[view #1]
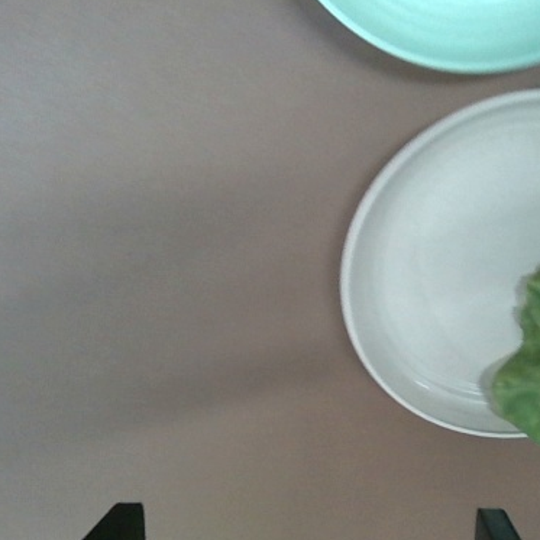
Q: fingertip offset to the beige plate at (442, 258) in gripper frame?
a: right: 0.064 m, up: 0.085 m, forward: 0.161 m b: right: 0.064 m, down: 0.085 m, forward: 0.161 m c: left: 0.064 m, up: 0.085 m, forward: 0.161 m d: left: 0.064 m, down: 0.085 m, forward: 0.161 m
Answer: a: right: 0.064 m, up: 0.085 m, forward: 0.161 m
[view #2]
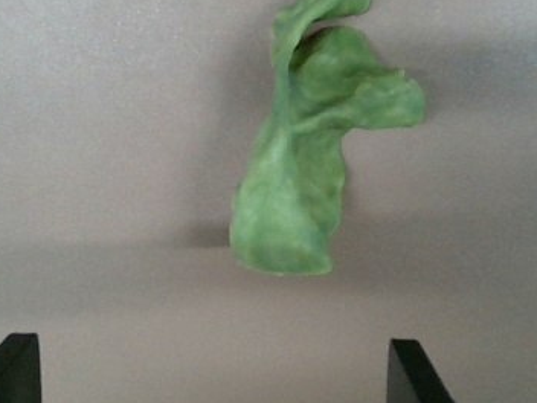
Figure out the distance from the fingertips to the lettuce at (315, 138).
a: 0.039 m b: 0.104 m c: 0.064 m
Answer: b: 0.104 m
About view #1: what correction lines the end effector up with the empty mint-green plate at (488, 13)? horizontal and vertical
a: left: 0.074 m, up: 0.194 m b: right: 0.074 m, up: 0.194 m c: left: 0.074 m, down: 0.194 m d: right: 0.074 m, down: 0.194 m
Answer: b: right: 0.074 m, up: 0.194 m
